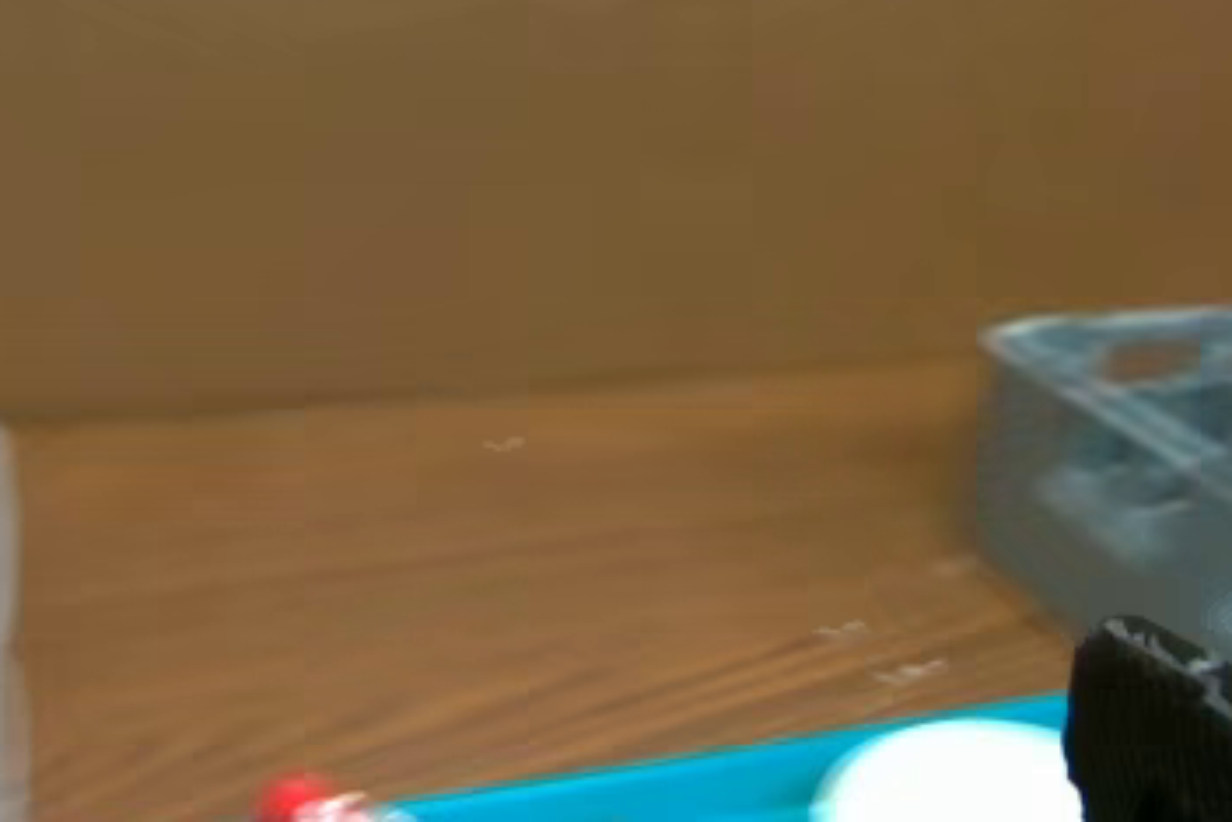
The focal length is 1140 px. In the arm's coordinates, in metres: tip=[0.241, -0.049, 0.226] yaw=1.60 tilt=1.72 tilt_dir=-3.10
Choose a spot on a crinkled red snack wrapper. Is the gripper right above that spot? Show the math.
Crinkled red snack wrapper: pixel (306, 820)
Where the gripper would land: below the image
Offset right in the image ≈ -0.049 m
Offset up in the image ≈ 0.184 m
Image right, in the arm's axes = (cos(yaw), sin(yaw)) = (cos(1.60), sin(1.60)) = (-0.029, 1.000)
Image up, in the arm's axes = (-sin(yaw), cos(yaw)) = (-1.000, -0.029)
Move = offset right · image right + offset up · image up = -0.049 · (-0.029, 1.000) + 0.184 · (-1.000, -0.029) = (-0.183, -0.054) m
New position = tip + move = (0.241, -0.049) + (-0.183, -0.054) = (0.058, -0.103) m
Distance to move = √((-0.183)² + (-0.054)²) = 0.191 m
Lined up (within 0.02 m)? 0.191 ≥ 0.02, so no
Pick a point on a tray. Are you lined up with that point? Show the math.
Tray: pixel (719, 802)
Where the gripper would land: below the image
Offset right in the image ≈ 0.083 m
Offset up in the image ≈ 0.226 m
Image right, in the arm's axes = (cos(yaw), sin(yaw)) = (cos(1.60), sin(1.60)) = (-0.029, 1.000)
Image up, in the arm's axes = (-sin(yaw), cos(yaw)) = (-1.000, -0.029)
Move = offset right · image right + offset up · image up = 0.083 · (-0.029, 1.000) + 0.226 · (-1.000, -0.029) = (-0.228, 0.076) m
New position = tip + move = (0.241, -0.049) + (-0.228, 0.076) = (0.013, 0.027) m
Distance to move = √((-0.228)² + 0.076²) = 0.240 m
Lined up (within 0.02 m)? 0.240 ≥ 0.02, so no
